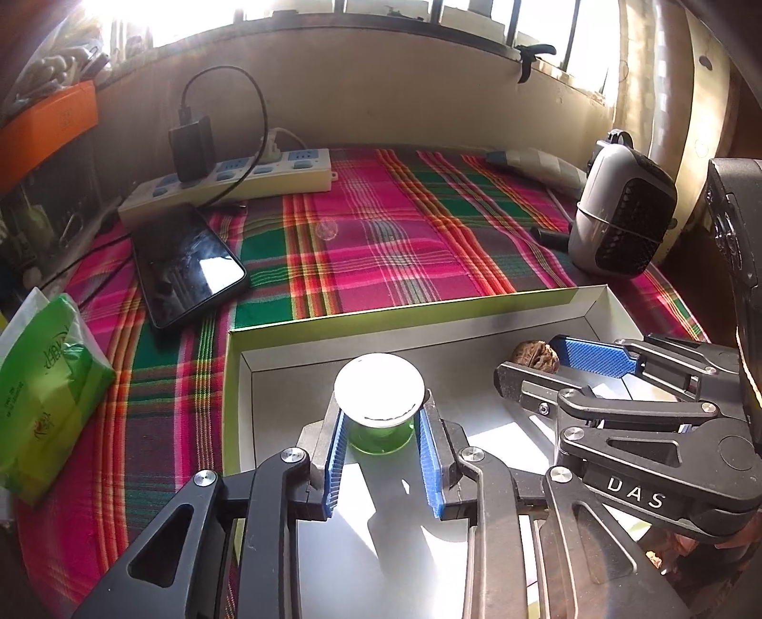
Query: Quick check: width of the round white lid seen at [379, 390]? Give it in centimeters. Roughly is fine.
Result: 3 centimetres
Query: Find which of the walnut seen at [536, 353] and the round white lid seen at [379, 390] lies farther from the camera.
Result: The walnut
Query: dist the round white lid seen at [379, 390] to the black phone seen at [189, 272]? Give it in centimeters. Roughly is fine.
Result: 16 centimetres
